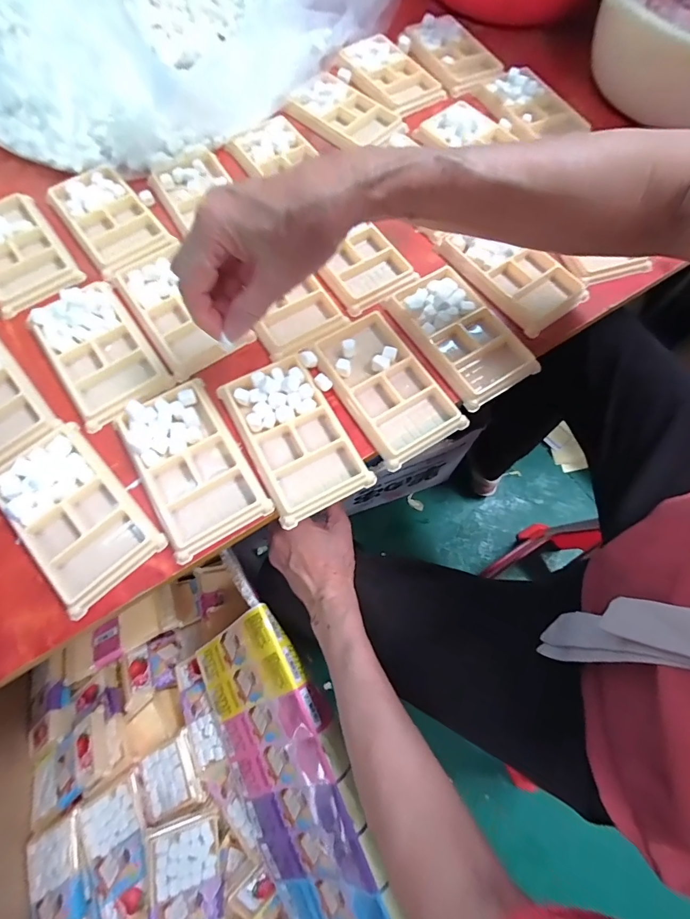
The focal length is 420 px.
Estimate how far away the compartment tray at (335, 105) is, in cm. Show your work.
Opposite edges: (299, 88), (385, 143)
Physical span ≈ 11.8 cm
Span in pixels = √((385 - 299)² + (143 - 88)²) = 102 px
Distance from the camera = focal length · physical span / span in pixels = 420 · 11.8 / 102 = 48.6 cm
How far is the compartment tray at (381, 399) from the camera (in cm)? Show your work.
Opposite edges: (344, 326), (431, 446)
Physical span ≈ 12.8 cm
Span in pixels = √((431 - 344)² + (446 - 326)²) = 148 px
Distance from the camera = focal length · physical span / span in pixels = 420 · 12.8 / 148 = 36.3 cm
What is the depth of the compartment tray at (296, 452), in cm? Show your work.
Opposite edges: (262, 368), (329, 505)
Physical span ≈ 12.5 cm
Span in pixels = √((329 - 262)² + (505 - 368)²) = 153 px
Distance from the camera = focal length · physical span / span in pixels = 420 · 12.5 / 153 = 34.3 cm
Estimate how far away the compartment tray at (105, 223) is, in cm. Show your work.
Opposite edges: (80, 174), (141, 260)
Physical span ≈ 10.6 cm
Span in pixels = √((141 - 80)² + (260 - 174)²) = 105 px
Distance from the camera = focal length · physical span / span in pixels = 420 · 10.6 / 105 = 42.4 cm
